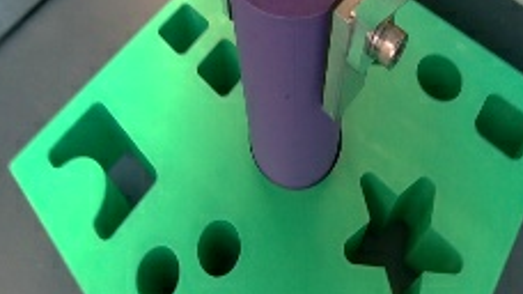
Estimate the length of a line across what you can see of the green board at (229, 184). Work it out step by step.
True span ≈ 24.6 cm
Edge pixels: (59, 115), (491, 290)
Span in pixels = √((491 − 59)² + (290 − 115)²) = 466 px
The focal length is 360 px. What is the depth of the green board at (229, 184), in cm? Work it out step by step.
Distance = focal length × true span ÷ span in pixels = 360 × 24.6 ÷ 466 = 19.0 cm
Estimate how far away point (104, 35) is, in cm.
31.2
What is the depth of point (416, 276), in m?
0.216
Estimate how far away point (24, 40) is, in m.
0.315
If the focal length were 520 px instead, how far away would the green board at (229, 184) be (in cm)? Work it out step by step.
Distance = focal length × true span ÷ span in pixels = 520 × 24.6 ÷ 466 = 27.5 cm
